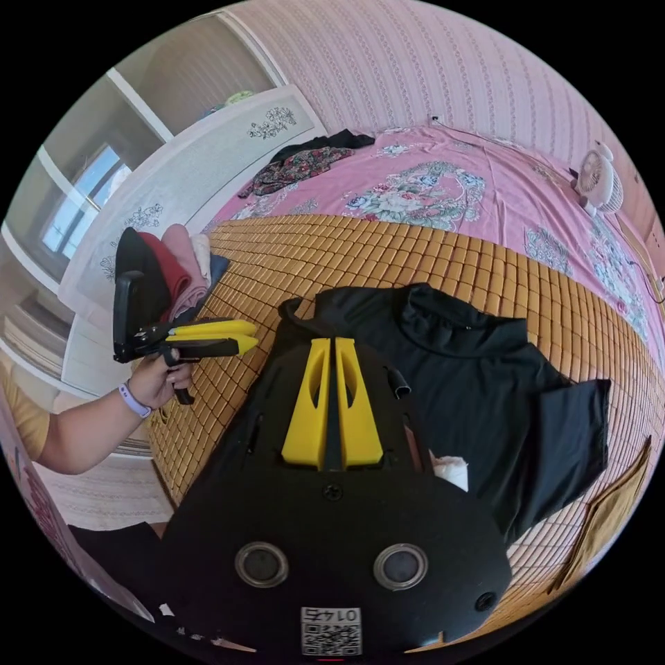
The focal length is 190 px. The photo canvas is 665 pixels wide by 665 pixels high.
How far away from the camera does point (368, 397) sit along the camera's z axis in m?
0.078

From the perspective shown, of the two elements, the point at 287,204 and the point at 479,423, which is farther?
the point at 287,204

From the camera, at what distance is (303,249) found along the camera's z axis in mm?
393

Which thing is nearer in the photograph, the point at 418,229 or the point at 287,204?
the point at 418,229

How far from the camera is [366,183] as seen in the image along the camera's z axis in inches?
17.61

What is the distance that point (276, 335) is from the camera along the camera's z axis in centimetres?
32.0

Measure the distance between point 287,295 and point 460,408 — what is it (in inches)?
12.79

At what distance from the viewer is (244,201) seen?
2.361 feet

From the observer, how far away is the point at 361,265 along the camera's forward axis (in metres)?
0.324

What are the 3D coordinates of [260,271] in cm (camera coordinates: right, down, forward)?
(-16.9, -15.5, 41.2)

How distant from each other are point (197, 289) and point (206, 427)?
1.032 feet

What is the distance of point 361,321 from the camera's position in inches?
10.69

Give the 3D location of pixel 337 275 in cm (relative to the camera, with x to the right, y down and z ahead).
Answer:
(0.4, -11.3, 33.2)

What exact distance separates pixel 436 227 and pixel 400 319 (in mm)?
225

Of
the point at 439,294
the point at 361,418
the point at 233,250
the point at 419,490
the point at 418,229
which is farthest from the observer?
the point at 233,250

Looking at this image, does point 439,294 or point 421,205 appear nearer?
point 439,294

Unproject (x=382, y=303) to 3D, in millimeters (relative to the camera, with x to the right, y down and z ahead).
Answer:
(67, -51, 267)

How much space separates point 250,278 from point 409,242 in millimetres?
348

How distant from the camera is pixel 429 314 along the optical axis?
0.774ft

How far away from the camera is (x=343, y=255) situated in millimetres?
349

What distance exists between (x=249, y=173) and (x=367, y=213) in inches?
35.73

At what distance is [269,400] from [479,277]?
0.317m

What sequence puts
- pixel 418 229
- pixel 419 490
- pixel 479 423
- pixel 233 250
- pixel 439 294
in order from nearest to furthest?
pixel 419 490
pixel 479 423
pixel 439 294
pixel 418 229
pixel 233 250
